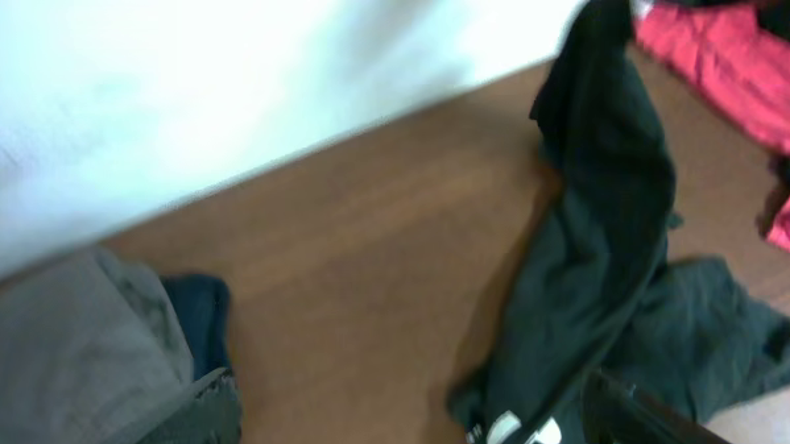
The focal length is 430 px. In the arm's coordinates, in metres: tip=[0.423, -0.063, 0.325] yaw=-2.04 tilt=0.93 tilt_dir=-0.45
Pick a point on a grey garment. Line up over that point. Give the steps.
Grey garment: at (90, 356)
Where the gripper would land: (417, 441)
Error right in the image ≈ -0.252 m
Error up in the image ≈ 0.054 m
Image right, in the arm's axes = (cos(yaw), sin(yaw)) = (cos(-2.04), sin(-2.04)) = (-0.452, -0.892)
Image up, in the arm's axes = (-sin(yaw), cos(yaw)) = (0.892, -0.452)
Move = error right × image right + error up × image up = -0.252 × (-0.452, -0.892) + 0.054 × (0.892, -0.452) = (0.162, 0.200) m
New position = tip + move = (0.423, -0.063) + (0.162, 0.200) = (0.585, 0.137) m
Distance to move = √(0.162² + 0.200²) = 0.257 m
Lined up before moving (within 0.02 m)? 0.257 ≥ 0.02, so no
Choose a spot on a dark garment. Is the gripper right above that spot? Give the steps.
Dark garment: at (198, 291)
Where the gripper would land: (417, 441)
Error right in the image ≈ -0.215 m
Error up in the image ≈ 0.130 m
Image right, in the arm's axes = (cos(yaw), sin(yaw)) = (cos(-2.04), sin(-2.04)) = (-0.452, -0.892)
Image up, in the arm's axes = (-sin(yaw), cos(yaw)) = (0.892, -0.452)
Move = error right × image right + error up × image up = -0.215 × (-0.452, -0.892) + 0.130 × (0.892, -0.452) = (0.213, 0.133) m
New position = tip + move = (0.423, -0.063) + (0.213, 0.133) = (0.636, 0.070) m
Distance to move = √(0.213² + 0.133²) = 0.251 m
Lined up (within 0.02 m)? 0.251 ≥ 0.02, so no
